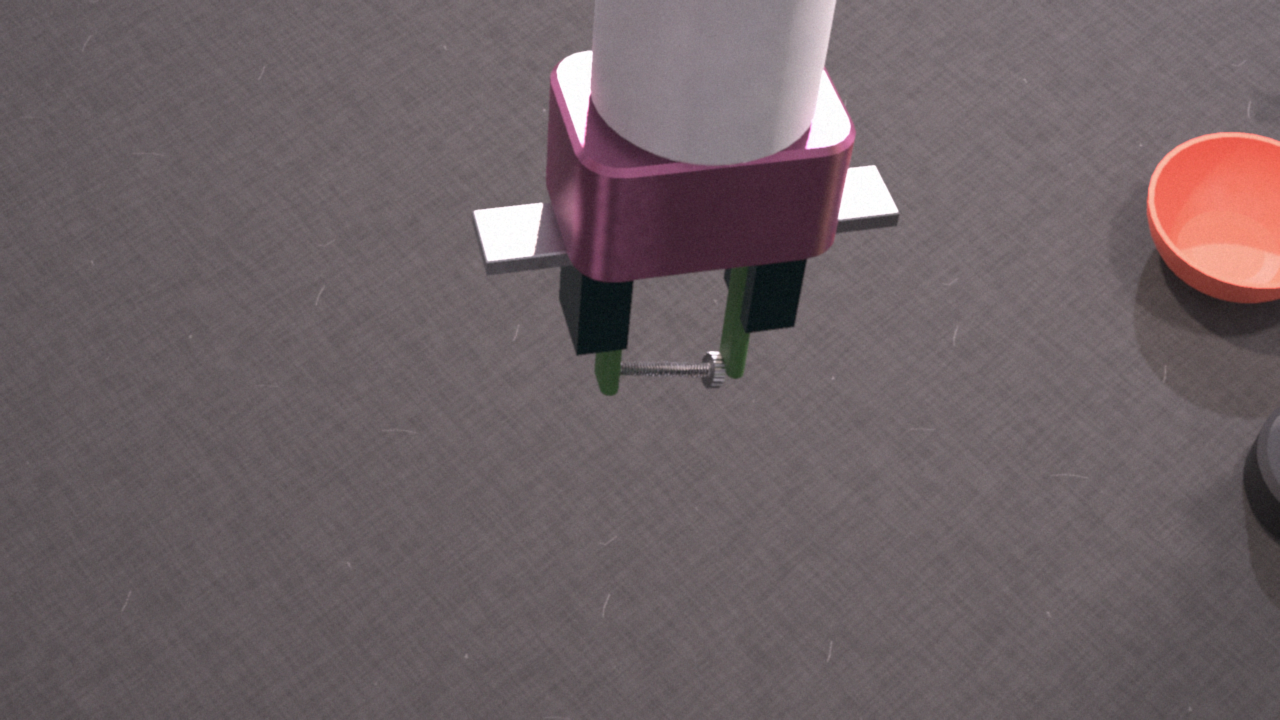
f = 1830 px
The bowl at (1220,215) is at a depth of 106.3 centimetres.
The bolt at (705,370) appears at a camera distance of 59.5 centimetres.
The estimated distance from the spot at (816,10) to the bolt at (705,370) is 16.1 centimetres.
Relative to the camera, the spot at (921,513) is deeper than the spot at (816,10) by 49.8 centimetres.
